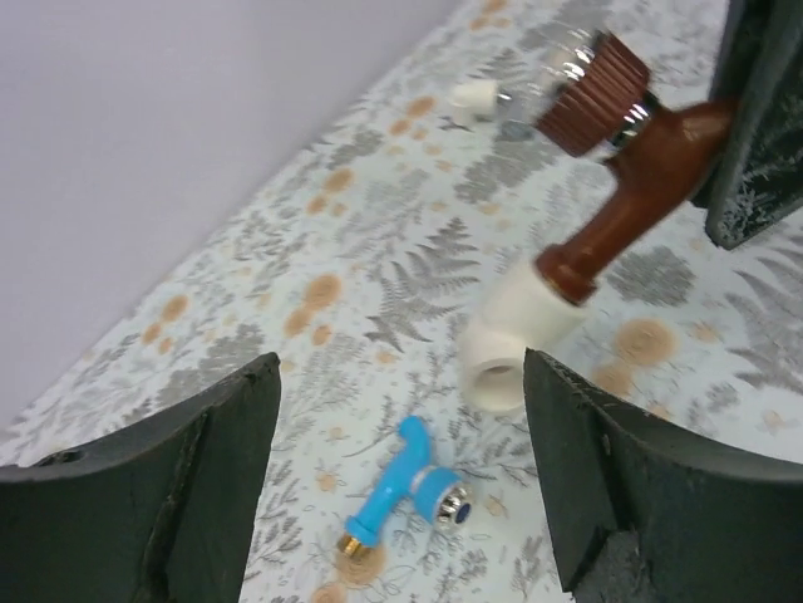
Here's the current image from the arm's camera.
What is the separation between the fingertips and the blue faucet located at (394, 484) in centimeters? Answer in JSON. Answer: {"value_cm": 23.4}
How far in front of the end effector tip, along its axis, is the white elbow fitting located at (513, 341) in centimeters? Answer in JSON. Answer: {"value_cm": 2.9}
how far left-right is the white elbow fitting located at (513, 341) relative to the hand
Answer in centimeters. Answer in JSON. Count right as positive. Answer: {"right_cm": 4.2}
